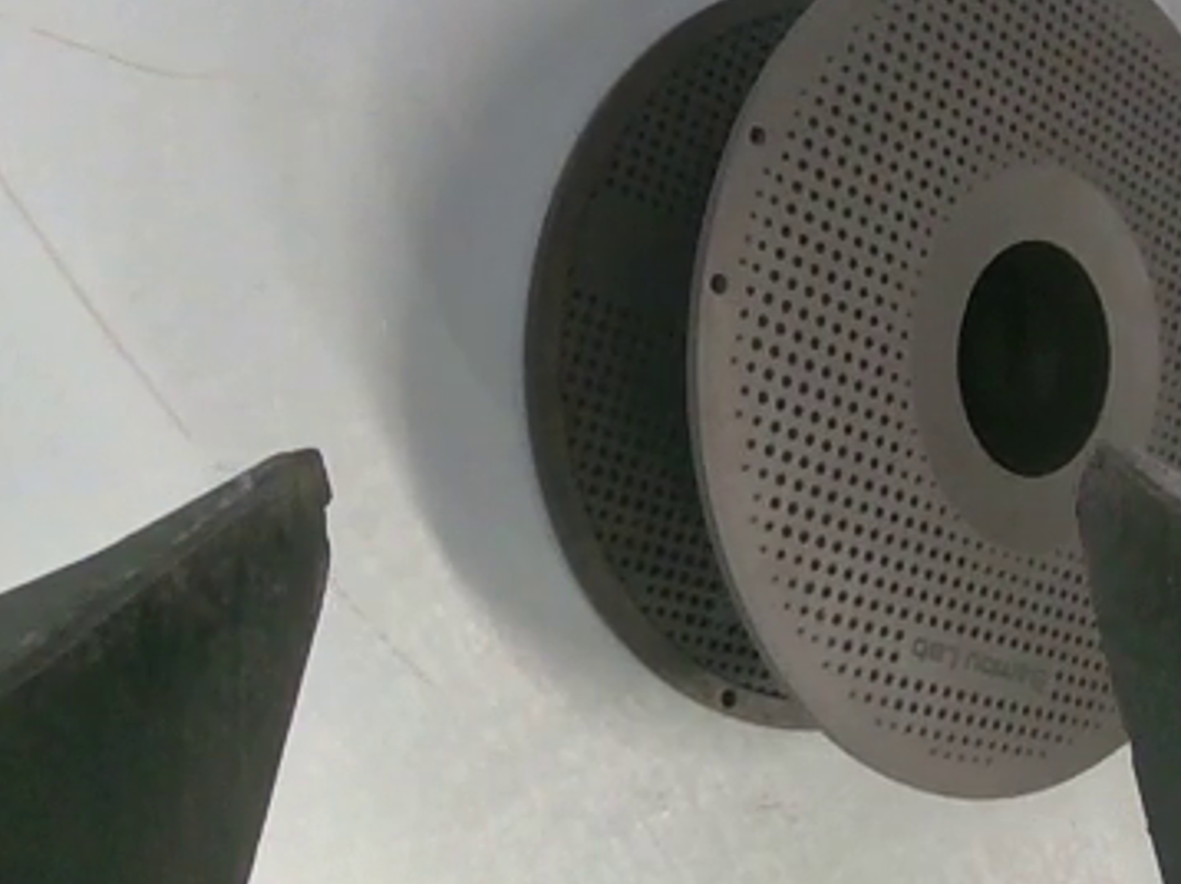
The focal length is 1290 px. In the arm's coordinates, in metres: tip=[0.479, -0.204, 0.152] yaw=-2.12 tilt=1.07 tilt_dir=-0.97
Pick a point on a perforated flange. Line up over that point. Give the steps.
Perforated flange: at (981, 245)
Where the gripper would land: (324, 414)
Error right in the image ≈ 0.126 m
Error up in the image ≈ 0.034 m
Image right, in the arm's axes = (cos(yaw), sin(yaw)) = (cos(-2.12), sin(-2.12)) = (-0.522, -0.853)
Image up, in the arm's axes = (-sin(yaw), cos(yaw)) = (0.853, -0.522)
Move = error right · image right + error up · image up = 0.126 · (-0.522, -0.853) + 0.034 · (0.853, -0.522) = (-0.037, -0.125) m
Target = tip + move = (0.479, -0.204) + (-0.037, -0.125) = (0.442, -0.329) m
Length of the move = √((-0.037)² + (-0.125)²) = 0.130 m
Already lined up (within 0.02 m)? 0.130 ≥ 0.02, so no
